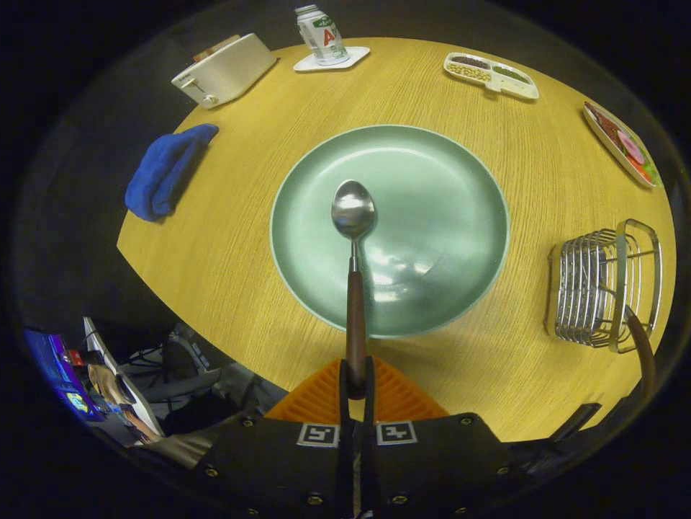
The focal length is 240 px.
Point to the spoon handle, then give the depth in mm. (356, 324), 148 mm
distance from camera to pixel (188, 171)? 290 mm
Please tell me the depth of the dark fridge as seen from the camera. no dark fridge in this image
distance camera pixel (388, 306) 191 mm
